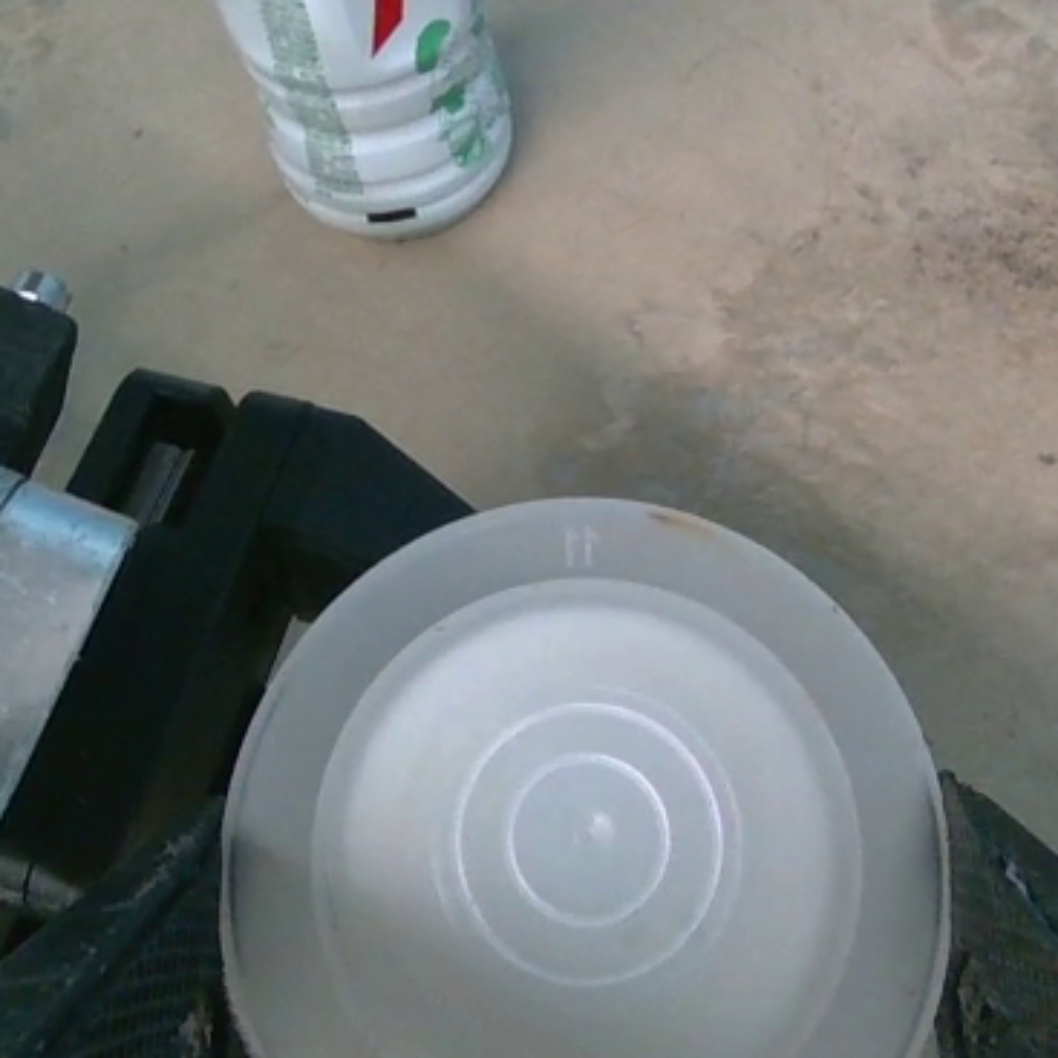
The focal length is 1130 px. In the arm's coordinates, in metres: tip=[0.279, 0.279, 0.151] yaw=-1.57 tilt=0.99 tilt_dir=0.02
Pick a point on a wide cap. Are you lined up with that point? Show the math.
Wide cap: pixel (583, 866)
Spot straight below the gripper: (591, 854)
Offset right in the image ≈ -0.001 m
Offset up in the image ≈ -0.002 m
Image right, in the arm's axes = (cos(yaw), sin(yaw)) = (cos(-1.57), sin(-1.57)) = (0.001, -1.000)
Image up, in the arm's axes = (-sin(yaw), cos(yaw)) = (1.000, 0.001)
Move = offset right × image right + offset up × image up = -0.001 × (0.001, -1.000) + (-0.002) × (1.000, 0.001) = (-0.002, 0.001) m
New position = tip + move = (0.279, 0.279) + (-0.002, 0.001) = (0.277, 0.280) m
Length of the move = √((-0.002)² + 0.001²) = 0.002 m
Lined up (within 0.02 m)? 0.002 < 0.02, so yes
